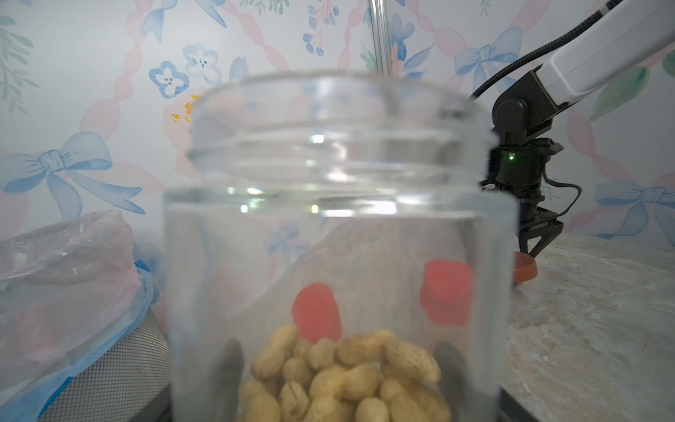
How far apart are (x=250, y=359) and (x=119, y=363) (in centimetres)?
31.8

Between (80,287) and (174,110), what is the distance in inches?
13.93

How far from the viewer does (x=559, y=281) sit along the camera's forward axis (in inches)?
15.99

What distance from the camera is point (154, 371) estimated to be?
315 mm

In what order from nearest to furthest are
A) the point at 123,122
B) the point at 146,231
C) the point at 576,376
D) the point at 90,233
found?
the point at 90,233, the point at 576,376, the point at 123,122, the point at 146,231

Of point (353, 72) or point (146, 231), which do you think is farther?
point (353, 72)

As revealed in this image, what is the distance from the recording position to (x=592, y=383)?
276 mm

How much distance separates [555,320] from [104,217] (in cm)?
62.9

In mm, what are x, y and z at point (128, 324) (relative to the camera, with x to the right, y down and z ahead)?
(-233, 117, 269)

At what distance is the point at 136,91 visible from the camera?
42.9 centimetres

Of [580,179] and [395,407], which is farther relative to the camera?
[580,179]

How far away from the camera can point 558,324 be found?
34.3 centimetres

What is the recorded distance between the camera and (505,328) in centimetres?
35.5

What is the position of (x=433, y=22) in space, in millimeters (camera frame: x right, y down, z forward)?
(259, -465, 609)

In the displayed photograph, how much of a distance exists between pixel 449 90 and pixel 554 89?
40.6 centimetres

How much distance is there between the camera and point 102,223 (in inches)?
10.76

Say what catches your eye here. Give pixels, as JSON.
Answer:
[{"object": "peanuts", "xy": [347, 380]}]

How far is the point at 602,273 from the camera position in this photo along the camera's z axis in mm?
400
